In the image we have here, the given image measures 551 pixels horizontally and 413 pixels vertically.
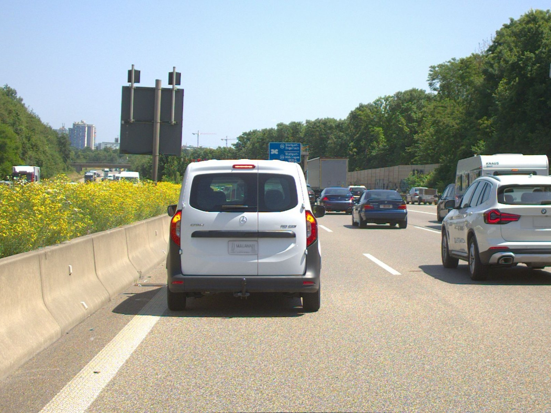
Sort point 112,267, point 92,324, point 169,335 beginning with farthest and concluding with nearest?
point 112,267
point 92,324
point 169,335

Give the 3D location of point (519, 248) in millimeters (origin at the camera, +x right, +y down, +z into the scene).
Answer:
(3604, 615, 17391)

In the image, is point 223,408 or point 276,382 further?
point 276,382

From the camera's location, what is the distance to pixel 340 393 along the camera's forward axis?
8658 millimetres

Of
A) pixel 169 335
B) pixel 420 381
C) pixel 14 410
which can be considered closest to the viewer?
pixel 14 410

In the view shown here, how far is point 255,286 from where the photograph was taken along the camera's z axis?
12884 mm

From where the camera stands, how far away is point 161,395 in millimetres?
8494

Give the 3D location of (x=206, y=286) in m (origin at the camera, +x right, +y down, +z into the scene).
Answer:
(-0.75, 0.87, 12.86)

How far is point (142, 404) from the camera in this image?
8.19 meters

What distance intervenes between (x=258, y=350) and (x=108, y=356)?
1.38m

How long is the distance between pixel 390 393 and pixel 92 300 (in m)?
5.41

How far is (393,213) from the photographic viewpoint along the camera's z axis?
40200 millimetres

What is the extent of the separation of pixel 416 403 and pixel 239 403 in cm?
124

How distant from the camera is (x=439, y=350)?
35.6 feet

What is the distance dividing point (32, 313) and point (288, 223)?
3479mm

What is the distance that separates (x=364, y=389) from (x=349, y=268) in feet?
40.9

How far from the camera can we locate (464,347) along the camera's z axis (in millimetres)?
11095

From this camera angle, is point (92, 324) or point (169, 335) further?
point (92, 324)

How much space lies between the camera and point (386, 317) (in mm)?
13503

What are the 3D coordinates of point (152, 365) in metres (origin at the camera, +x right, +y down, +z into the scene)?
(-1.03, 1.32, 9.87)

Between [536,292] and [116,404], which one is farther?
[536,292]

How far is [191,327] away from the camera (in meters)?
12.5

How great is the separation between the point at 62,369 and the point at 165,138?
998 inches
